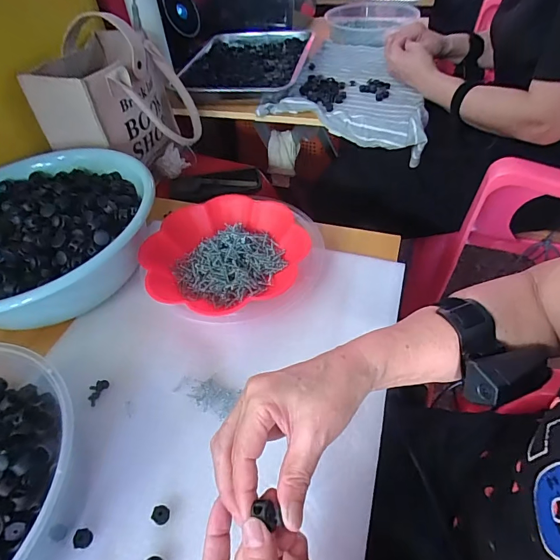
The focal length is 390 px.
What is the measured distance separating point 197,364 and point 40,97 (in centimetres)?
46.6

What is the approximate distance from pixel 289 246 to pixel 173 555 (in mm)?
338

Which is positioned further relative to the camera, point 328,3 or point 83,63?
point 328,3

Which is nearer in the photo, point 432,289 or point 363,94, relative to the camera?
point 363,94

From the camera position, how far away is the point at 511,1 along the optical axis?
639 millimetres

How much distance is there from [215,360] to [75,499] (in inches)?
6.85

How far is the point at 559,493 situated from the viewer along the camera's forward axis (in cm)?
21.6

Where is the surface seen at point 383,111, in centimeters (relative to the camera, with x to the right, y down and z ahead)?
(17.6, -28.8, 66.6)

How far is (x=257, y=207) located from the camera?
1.762 ft

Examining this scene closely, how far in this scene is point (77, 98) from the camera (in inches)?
21.67

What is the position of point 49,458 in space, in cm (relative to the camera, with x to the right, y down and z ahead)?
(-19.0, 14.7, 32.2)

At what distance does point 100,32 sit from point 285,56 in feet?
1.08

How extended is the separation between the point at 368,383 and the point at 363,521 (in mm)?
136

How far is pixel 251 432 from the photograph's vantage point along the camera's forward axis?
0.858ft

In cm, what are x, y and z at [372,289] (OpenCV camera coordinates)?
(11.7, 1.2, 49.1)

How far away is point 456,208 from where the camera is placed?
0.72 m

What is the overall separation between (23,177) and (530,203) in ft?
2.70

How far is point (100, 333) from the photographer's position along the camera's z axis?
1.537 ft

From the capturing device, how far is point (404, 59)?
65.7cm

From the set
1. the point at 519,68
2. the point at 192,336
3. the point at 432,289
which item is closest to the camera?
the point at 192,336

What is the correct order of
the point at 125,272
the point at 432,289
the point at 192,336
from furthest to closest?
1. the point at 432,289
2. the point at 125,272
3. the point at 192,336

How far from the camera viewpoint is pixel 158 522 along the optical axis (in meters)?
0.33

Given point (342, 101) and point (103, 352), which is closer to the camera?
point (103, 352)
